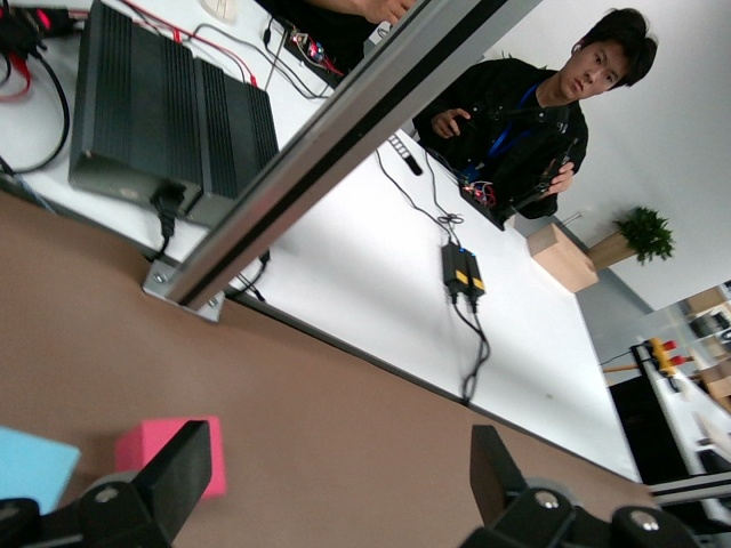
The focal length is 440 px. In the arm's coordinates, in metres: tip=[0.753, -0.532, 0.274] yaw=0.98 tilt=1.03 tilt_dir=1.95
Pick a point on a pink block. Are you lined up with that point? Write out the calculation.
Pink block: at (141, 444)
Going straight down, the gripper lands: below the picture
Gap right in the picture ~ -0.007 m
Gap up in the picture ~ 0.059 m
Picture right, in the arm's axes = (cos(yaw), sin(yaw)) = (cos(0.98), sin(0.98)) = (0.557, 0.830)
Picture up, in the arm's axes = (-sin(yaw), cos(yaw)) = (-0.830, 0.557)
Move = gap right * picture right + gap up * picture up = -0.007 * (0.557, 0.830) + 0.059 * (-0.830, 0.557) = (-0.053, 0.027) m
Goal = tip + move = (0.753, -0.532) + (-0.053, 0.027) = (0.700, -0.505) m
Distance to move = sqrt((-0.053)**2 + 0.027**2) = 0.059 m
Lined up (within 0.02 m)? 0.059 >= 0.02, so no
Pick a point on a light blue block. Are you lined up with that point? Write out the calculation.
Light blue block: at (37, 465)
Going straight down, the gripper lands: below the picture
Gap right in the picture ~ -0.065 m
Gap up in the picture ~ 0.032 m
Picture right, in the arm's axes = (cos(yaw), sin(yaw)) = (cos(0.98), sin(0.98)) = (0.557, 0.830)
Picture up, in the arm's axes = (-sin(yaw), cos(yaw)) = (-0.830, 0.557)
Move = gap right * picture right + gap up * picture up = -0.065 * (0.557, 0.830) + 0.032 * (-0.830, 0.557) = (-0.063, -0.036) m
Goal = tip + move = (0.753, -0.532) + (-0.063, -0.036) = (0.690, -0.568) m
Distance to move = sqrt((-0.063)**2 + (-0.036)**2) = 0.073 m
Lined up (within 0.02 m)? 0.073 >= 0.02, so no
